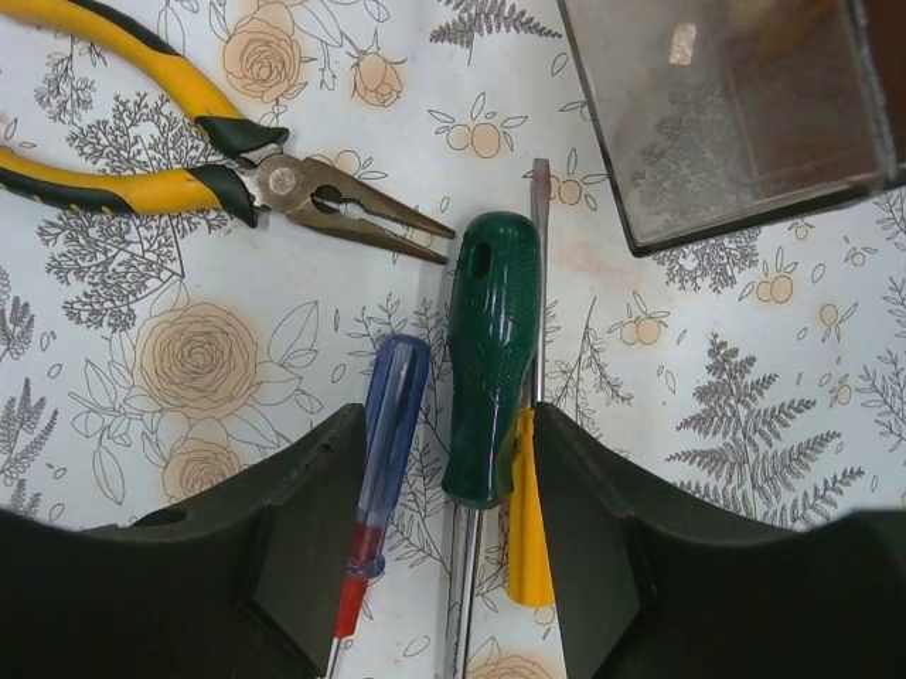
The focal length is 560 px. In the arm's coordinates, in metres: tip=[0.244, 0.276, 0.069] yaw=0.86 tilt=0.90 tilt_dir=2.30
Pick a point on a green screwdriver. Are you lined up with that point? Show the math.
Green screwdriver: pixel (496, 304)
Where the gripper would land if lowered vertically: (425, 400)
Error right in the picture ~ 0.019 m
Error up in the picture ~ 0.033 m
Picture right, in the arm's axes = (cos(yaw), sin(yaw)) = (cos(0.86), sin(0.86)) = (0.652, 0.758)
Picture up, in the arm's axes = (-sin(yaw), cos(yaw)) = (-0.758, 0.652)
Move = error right * picture right + error up * picture up = 0.019 * (0.652, 0.758) + 0.033 * (-0.758, 0.652) = (-0.013, 0.036) m
New position = tip + move = (0.244, 0.276) + (-0.013, 0.036) = (0.231, 0.312) m
Distance to move = sqrt((-0.013)**2 + 0.036**2) = 0.038 m
Lined up (within 0.02 m)? 0.038 >= 0.02, so no
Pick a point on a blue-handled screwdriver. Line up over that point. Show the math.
Blue-handled screwdriver: pixel (404, 357)
Where the gripper would land if lowered vertically: (425, 400)
Error right in the picture ~ -0.009 m
Error up in the picture ~ 0.016 m
Picture right, in the arm's axes = (cos(yaw), sin(yaw)) = (cos(0.86), sin(0.86)) = (0.652, 0.758)
Picture up, in the arm's axes = (-sin(yaw), cos(yaw)) = (-0.758, 0.652)
Move = error right * picture right + error up * picture up = -0.009 * (0.652, 0.758) + 0.016 * (-0.758, 0.652) = (-0.018, 0.004) m
New position = tip + move = (0.244, 0.276) + (-0.018, 0.004) = (0.226, 0.280) m
Distance to move = sqrt((-0.018)**2 + 0.004**2) = 0.018 m
Lined up before moving (within 0.02 m)? 0.018 < 0.02, so yes
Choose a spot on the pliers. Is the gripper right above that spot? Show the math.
Pliers: pixel (306, 190)
Where the gripper would land if lowered vertically: (425, 400)
Error right in the picture ~ -0.041 m
Error up in the picture ~ 0.071 m
Picture right, in the arm's axes = (cos(yaw), sin(yaw)) = (cos(0.86), sin(0.86)) = (0.652, 0.758)
Picture up, in the arm's axes = (-sin(yaw), cos(yaw)) = (-0.758, 0.652)
Move = error right * picture right + error up * picture up = -0.041 * (0.652, 0.758) + 0.071 * (-0.758, 0.652) = (-0.081, 0.015) m
New position = tip + move = (0.244, 0.276) + (-0.081, 0.015) = (0.163, 0.291) m
Distance to move = sqrt((-0.081)**2 + 0.015**2) = 0.082 m
Lined up (within 0.02 m)? 0.082 >= 0.02, so no
